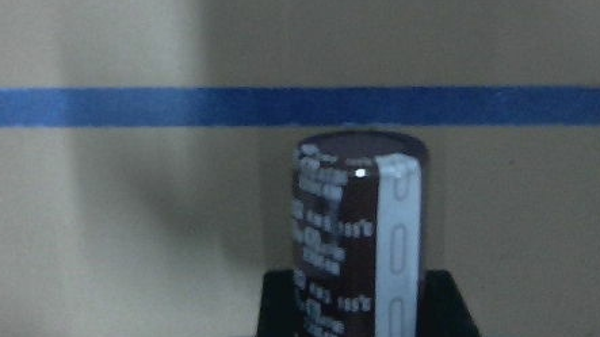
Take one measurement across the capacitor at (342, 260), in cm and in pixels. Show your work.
Actual span ≈ 2.8 cm
Edges: (294, 259), (421, 264)
Apparent span = √((421 − 294)² + (264 − 259)²) = 127 px
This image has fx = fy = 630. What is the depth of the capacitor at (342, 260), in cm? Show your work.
Depth = focal length × actual span / apparent span = 630 × 2.8 / 127 = 13.9 cm
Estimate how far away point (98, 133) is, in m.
0.159
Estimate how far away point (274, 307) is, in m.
0.138
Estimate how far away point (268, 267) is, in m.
0.164
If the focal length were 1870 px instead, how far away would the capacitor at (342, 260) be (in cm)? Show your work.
Depth = focal length × actual span / apparent span = 1870 × 2.8 / 127 = 41.2 cm
